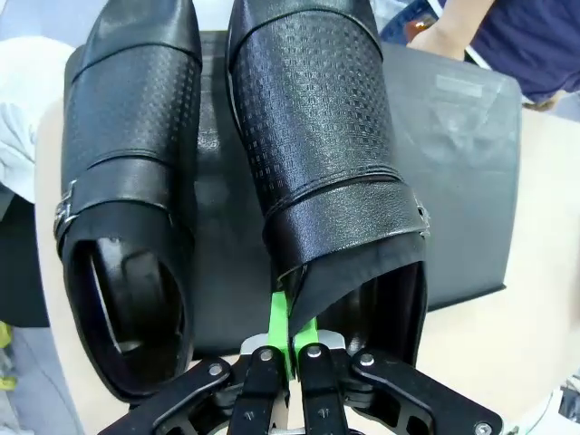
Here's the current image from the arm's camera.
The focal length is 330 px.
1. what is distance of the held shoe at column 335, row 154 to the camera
11.6 cm
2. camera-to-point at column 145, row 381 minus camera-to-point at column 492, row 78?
-11.6 cm
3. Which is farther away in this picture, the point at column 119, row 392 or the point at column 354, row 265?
The point at column 119, row 392
